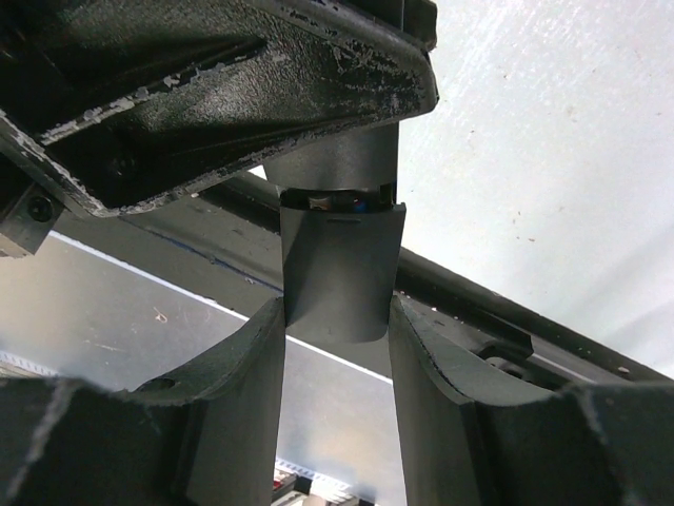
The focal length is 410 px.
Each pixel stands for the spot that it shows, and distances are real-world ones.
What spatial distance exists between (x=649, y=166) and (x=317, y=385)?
377mm

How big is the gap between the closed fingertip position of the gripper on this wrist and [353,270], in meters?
0.024

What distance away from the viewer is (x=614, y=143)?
225mm

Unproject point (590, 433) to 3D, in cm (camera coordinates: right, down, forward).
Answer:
(1.9, 1.4, 3.2)

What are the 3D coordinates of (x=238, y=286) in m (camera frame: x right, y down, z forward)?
(-0.093, 0.027, 0.373)

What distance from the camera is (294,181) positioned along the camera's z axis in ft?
0.388

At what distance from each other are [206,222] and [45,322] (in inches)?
13.26

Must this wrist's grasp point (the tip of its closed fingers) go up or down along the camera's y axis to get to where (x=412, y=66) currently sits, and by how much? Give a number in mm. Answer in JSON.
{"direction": "up", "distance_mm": 54}

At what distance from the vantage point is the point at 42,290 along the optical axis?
1.504 feet

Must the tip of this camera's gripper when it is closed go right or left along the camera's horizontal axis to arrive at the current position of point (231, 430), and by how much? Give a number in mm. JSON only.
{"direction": "left", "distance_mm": 17}

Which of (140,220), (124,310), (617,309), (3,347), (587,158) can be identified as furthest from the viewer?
(3,347)

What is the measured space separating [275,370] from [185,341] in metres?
0.397

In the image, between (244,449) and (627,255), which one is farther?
(627,255)

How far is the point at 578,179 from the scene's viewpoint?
24.4cm

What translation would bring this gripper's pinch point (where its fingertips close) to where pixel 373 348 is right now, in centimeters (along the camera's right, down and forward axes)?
(3.1, 7.1, 24.4)

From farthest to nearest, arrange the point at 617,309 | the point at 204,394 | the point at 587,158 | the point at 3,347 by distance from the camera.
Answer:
the point at 3,347
the point at 617,309
the point at 587,158
the point at 204,394

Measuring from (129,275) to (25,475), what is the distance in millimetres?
414

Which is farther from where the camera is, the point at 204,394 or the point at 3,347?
the point at 3,347

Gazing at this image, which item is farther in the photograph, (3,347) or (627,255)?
(3,347)

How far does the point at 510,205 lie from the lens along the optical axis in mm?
266

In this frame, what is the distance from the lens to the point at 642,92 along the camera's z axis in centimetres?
20.6

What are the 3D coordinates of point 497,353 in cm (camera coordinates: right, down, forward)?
(13.8, 8.6, 36.4)

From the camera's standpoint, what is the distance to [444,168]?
0.849ft

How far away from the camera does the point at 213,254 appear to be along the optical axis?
1.157ft

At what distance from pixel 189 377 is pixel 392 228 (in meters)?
0.074

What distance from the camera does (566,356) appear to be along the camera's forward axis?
0.371m

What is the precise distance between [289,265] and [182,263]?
0.263 metres
